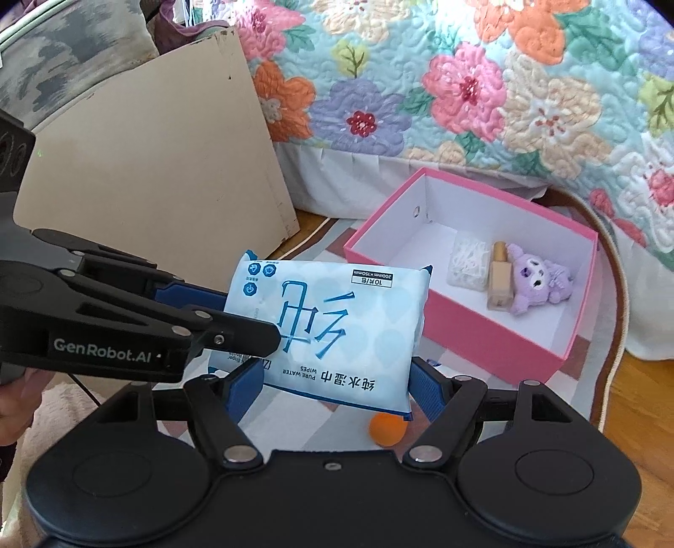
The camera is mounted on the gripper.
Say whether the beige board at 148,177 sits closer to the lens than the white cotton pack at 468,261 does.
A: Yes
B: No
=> A
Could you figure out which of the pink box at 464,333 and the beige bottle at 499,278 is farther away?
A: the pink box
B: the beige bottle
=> B
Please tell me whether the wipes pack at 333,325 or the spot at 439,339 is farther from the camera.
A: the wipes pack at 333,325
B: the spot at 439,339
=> B
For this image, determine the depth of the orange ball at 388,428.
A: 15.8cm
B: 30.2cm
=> B
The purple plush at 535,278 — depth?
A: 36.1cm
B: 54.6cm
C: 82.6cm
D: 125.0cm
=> A
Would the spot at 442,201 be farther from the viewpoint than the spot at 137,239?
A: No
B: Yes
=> B
